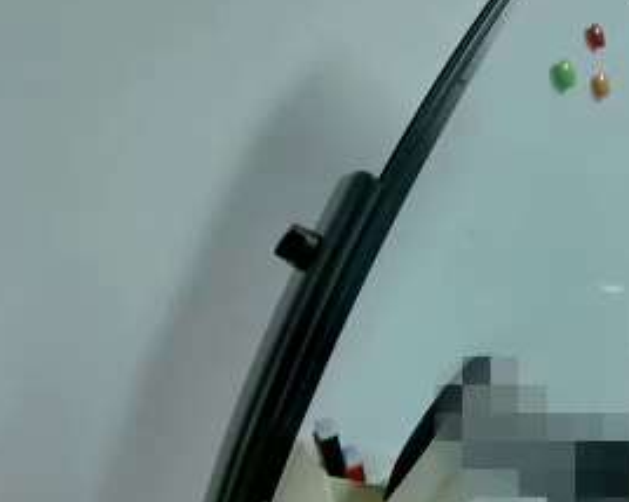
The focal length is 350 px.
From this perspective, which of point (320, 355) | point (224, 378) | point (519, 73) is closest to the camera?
point (320, 355)

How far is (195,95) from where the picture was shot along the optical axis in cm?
25.6

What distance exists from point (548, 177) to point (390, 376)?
24.1cm

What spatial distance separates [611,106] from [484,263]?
29.5 cm

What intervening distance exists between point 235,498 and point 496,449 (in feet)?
0.536

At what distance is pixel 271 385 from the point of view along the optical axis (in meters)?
0.201

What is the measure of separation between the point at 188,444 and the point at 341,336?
0.481 feet

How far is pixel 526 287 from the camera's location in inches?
11.35

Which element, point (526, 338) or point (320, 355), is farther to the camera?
point (526, 338)

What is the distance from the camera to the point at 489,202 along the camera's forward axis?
0.883ft

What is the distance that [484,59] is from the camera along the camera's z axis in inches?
10.42

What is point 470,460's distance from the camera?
12.3cm

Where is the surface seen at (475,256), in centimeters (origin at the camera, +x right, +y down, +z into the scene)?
(12.5, 0.0, 26.4)

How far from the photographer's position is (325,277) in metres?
0.213

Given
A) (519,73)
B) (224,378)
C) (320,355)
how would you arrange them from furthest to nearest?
(519,73) → (224,378) → (320,355)

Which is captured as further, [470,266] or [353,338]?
[470,266]

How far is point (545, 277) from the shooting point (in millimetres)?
298

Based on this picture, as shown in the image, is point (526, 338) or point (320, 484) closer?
point (320, 484)

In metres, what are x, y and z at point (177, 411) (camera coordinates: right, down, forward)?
(-0.109, 0.112, 0.255)

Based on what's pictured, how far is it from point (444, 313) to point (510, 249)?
90 mm

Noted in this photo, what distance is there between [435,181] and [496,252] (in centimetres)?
8.4

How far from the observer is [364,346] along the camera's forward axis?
0.232m

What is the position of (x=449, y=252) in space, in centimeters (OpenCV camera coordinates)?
(9.9, -0.2, 25.6)
